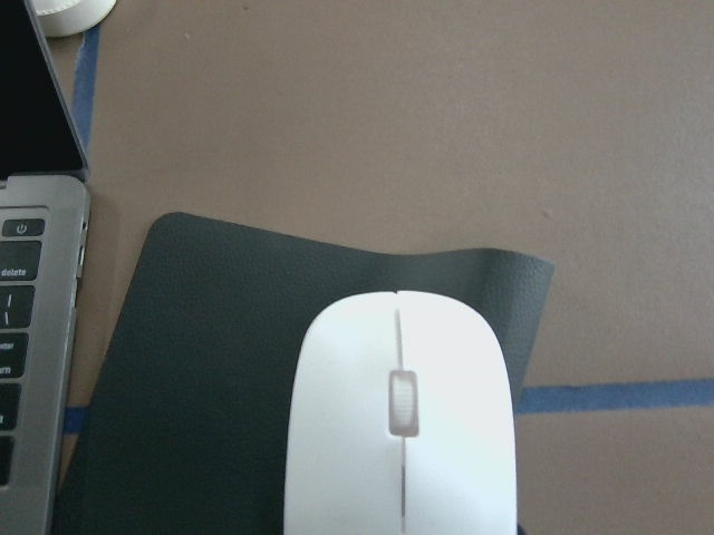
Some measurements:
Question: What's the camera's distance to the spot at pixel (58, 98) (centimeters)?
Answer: around 19.7 cm

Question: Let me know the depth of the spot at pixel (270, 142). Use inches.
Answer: around 9.0 in

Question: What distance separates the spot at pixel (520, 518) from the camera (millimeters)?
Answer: around 189 mm

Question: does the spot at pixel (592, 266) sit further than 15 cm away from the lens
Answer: yes

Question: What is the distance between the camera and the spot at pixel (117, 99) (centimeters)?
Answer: around 23.4 cm

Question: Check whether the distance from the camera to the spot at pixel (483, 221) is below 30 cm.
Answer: yes

